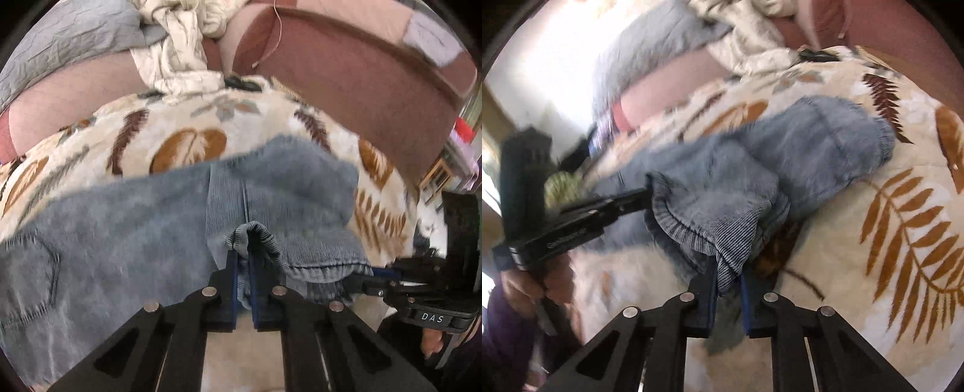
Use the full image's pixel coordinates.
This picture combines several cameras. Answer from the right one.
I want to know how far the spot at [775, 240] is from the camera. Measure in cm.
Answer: 14.9 cm
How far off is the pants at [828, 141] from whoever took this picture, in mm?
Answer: 126 mm
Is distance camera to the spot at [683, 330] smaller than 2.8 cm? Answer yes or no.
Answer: no
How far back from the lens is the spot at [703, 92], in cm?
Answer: 48.6 cm
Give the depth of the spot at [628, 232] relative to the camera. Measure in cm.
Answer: 23.1 cm
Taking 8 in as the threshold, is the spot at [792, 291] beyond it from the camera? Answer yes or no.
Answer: no
